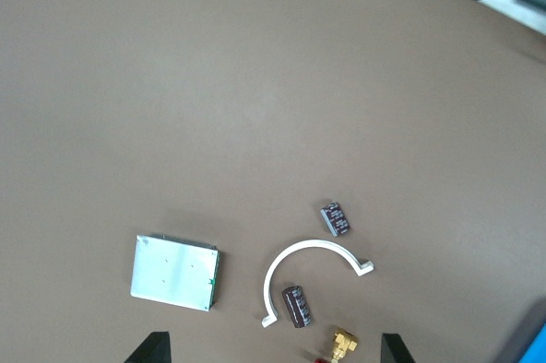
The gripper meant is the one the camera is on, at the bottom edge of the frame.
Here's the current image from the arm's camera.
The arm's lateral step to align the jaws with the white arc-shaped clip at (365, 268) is 11 cm to the right.
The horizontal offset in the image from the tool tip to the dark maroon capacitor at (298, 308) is 1 cm to the right.
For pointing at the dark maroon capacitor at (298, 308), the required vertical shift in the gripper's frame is down.
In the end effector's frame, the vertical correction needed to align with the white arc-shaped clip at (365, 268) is 5 cm down.
